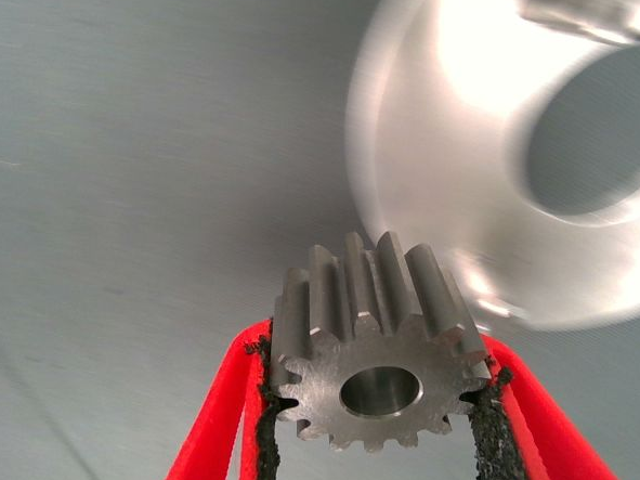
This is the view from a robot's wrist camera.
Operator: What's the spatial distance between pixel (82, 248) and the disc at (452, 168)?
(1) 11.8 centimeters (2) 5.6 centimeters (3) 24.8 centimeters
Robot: 1
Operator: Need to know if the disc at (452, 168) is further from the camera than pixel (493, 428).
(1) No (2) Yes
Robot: 2
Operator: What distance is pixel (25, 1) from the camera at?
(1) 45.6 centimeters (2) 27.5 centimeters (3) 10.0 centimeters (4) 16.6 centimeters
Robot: 3
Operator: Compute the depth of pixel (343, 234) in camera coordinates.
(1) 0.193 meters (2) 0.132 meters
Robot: 2
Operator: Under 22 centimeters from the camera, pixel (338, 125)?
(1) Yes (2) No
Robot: 1
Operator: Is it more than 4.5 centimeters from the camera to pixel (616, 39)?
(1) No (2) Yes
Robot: 2
